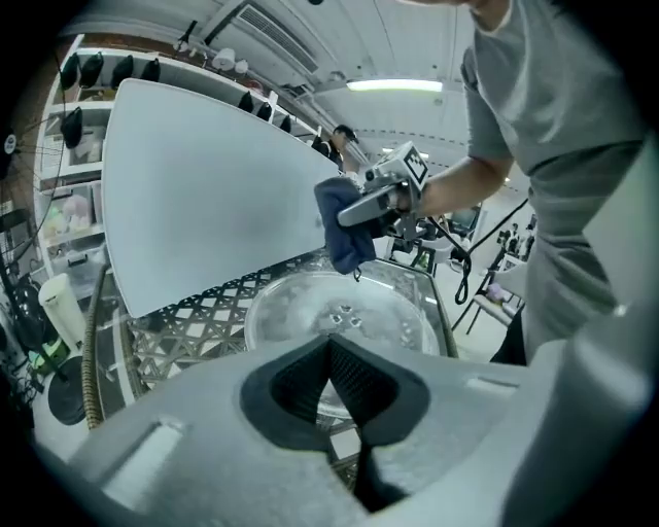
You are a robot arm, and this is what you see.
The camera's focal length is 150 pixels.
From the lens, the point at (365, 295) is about 0.264 m away.
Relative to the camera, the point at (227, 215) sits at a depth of 0.186 m.
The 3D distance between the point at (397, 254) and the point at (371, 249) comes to 1.331 m.
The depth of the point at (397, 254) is 1.414 m.
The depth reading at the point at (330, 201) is 0.205 m.
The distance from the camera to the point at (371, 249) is 0.227 m.
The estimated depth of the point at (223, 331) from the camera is 0.163 m.
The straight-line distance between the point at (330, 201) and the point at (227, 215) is 0.143 m.
